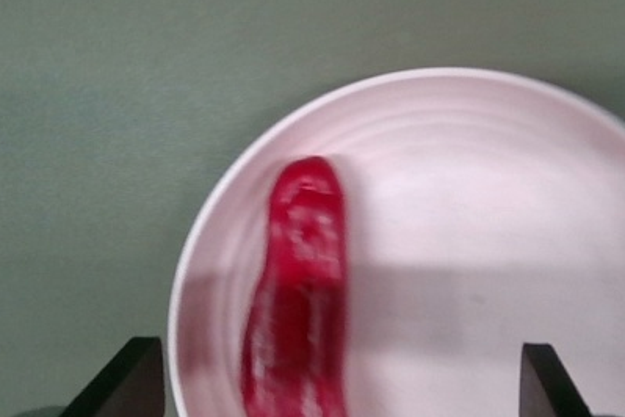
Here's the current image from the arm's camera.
- In the image, going from the pink plate at (517, 218) to the red chili pepper, is the direction up or down?
A) down
B) up
- A
- Along the horizontal axis, does the gripper sit right of the pink plate at (517, 218)?
A) Yes
B) No
- B
- The pink plate at (517, 218) is the target. Which way does the red chili pepper have to move in the image to reach it, right or left?
A) left
B) right
- B
- Is advancing the gripper 5 centimeters too little to take its fingertips up to the pink plate at (517, 218)?
A) Yes
B) No
- A
